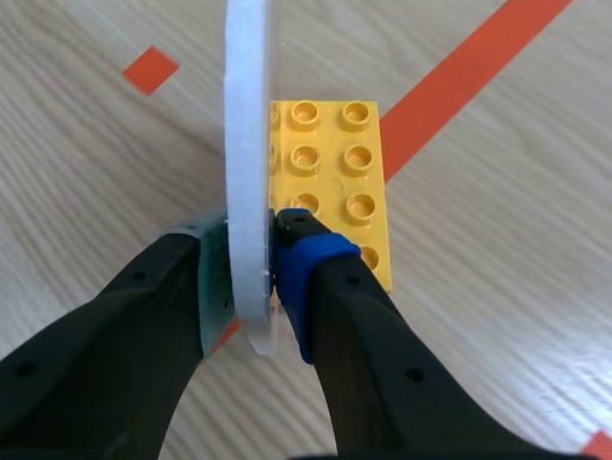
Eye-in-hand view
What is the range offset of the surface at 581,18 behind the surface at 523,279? 35 mm
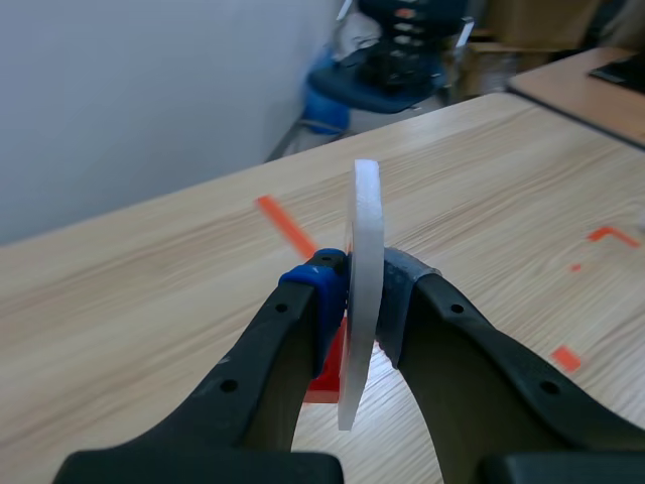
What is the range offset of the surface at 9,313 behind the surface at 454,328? 228 mm
